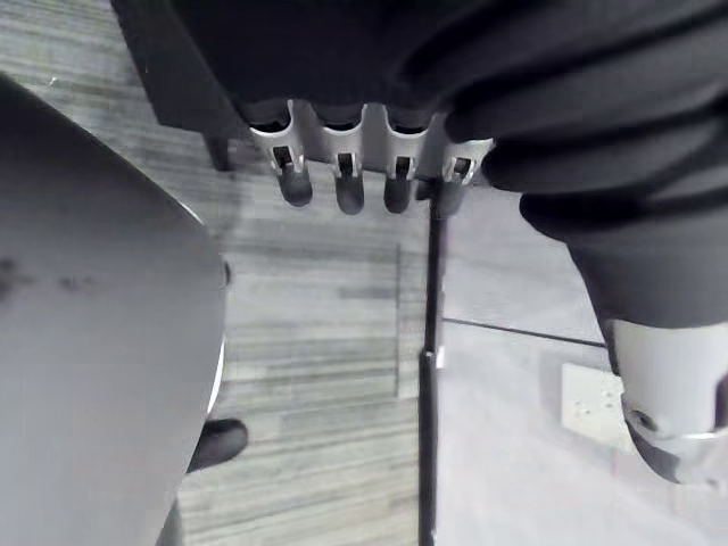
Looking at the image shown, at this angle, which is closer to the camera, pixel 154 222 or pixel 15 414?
pixel 15 414

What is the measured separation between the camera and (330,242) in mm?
656

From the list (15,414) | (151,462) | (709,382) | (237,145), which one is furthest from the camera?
(237,145)

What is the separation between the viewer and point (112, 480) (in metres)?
0.074

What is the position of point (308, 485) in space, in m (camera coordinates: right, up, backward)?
(-0.123, -0.377, -0.644)

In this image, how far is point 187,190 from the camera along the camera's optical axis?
58.1cm

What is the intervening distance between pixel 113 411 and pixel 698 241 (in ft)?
0.464

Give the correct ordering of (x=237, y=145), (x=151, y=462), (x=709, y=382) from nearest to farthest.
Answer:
(x=151, y=462), (x=709, y=382), (x=237, y=145)

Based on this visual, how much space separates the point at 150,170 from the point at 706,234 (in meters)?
0.674

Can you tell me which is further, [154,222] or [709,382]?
[709,382]

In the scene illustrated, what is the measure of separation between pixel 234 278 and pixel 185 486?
1.118 ft

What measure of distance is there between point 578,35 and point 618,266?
0.076 metres

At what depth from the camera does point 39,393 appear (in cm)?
6.4

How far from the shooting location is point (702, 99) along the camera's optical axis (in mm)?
54

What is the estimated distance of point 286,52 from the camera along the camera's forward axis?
0.067 m

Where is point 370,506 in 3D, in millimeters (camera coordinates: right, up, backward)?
(-9, -454, -701)

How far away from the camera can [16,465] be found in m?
0.060

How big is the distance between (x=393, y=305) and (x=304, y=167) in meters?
0.582

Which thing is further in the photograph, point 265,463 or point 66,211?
point 265,463

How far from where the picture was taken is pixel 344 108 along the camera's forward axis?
0.307 feet

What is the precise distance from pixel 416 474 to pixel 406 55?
83.1 centimetres

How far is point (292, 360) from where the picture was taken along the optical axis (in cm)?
62.8

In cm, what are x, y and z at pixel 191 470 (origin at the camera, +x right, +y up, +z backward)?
(-28.8, -29.4, -54.2)
